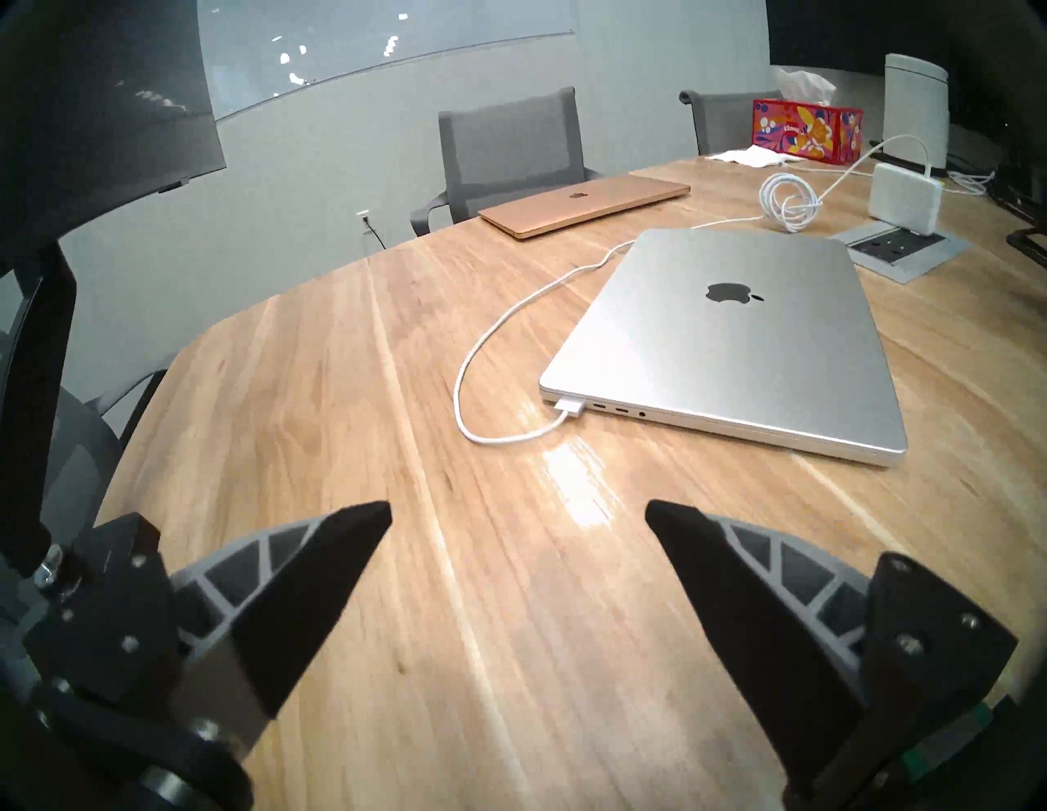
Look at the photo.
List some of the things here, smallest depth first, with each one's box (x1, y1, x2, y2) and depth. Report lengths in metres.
1. white charging cable: [453, 215, 763, 445]; 0.259 m
2. silver laptop: [540, 229, 907, 466]; 0.266 m
3. white charging cable: [759, 134, 931, 233]; 0.426 m
4. rose gold laptop: [479, 174, 690, 240]; 0.597 m
5. red tissue box: [752, 99, 863, 164]; 0.668 m
6. gray mesh chair: [679, 90, 782, 155]; 0.883 m
7. gray mesh chair: [411, 87, 600, 236]; 1.233 m

